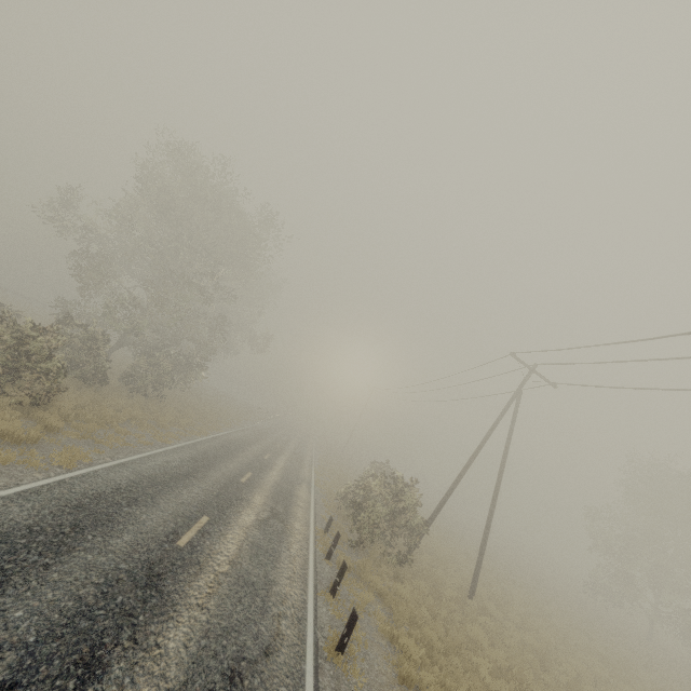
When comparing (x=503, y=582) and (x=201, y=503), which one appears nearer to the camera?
(x=201, y=503)

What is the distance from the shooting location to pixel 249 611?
7.38 meters

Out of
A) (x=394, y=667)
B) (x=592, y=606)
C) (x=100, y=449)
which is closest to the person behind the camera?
(x=394, y=667)

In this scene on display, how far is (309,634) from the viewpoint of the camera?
7770 millimetres

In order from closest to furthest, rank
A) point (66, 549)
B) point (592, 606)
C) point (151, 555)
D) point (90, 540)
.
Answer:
point (66, 549) → point (90, 540) → point (151, 555) → point (592, 606)

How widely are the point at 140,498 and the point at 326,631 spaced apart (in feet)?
19.9

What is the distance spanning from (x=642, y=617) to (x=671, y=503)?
25569 mm

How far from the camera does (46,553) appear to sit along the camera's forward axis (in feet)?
20.2

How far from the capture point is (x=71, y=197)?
23.7 meters

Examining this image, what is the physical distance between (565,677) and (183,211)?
30.4m

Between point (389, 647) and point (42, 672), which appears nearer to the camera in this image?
point (42, 672)

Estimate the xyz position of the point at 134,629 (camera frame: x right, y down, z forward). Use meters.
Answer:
(-3.36, 4.53, 5.50)

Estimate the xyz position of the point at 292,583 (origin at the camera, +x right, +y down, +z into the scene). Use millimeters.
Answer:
(-1459, 6498, 9430)

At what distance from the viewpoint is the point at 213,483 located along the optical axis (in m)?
13.7

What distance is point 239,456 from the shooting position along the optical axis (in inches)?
790

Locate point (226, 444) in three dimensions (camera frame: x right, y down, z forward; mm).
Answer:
(-7462, 6179, 21609)

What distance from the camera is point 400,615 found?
10570 millimetres

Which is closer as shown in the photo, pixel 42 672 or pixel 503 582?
pixel 42 672

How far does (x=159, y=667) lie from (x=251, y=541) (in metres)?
5.49

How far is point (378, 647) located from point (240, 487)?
808 cm

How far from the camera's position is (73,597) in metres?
5.53
